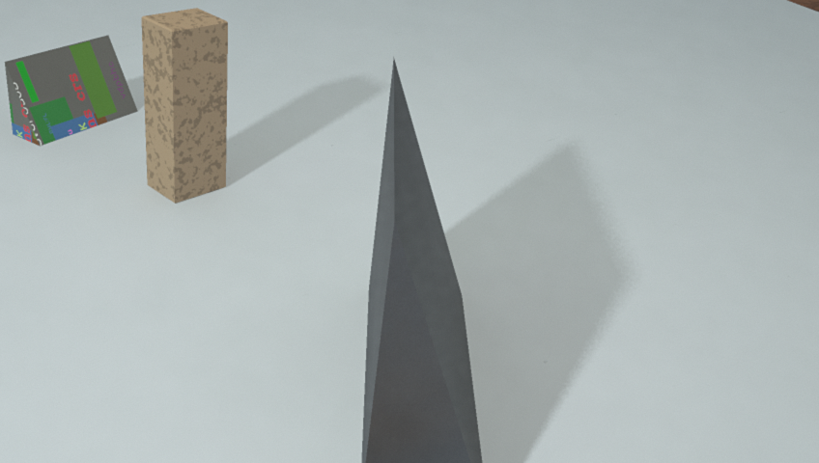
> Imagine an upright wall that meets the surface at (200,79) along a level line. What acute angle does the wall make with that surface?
0°.
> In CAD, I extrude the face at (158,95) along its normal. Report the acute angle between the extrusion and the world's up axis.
90°.
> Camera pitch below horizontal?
29°.
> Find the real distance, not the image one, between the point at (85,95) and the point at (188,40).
0.141m.
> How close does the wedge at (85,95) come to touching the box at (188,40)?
0.080m.
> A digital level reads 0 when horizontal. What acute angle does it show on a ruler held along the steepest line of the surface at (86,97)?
62°.
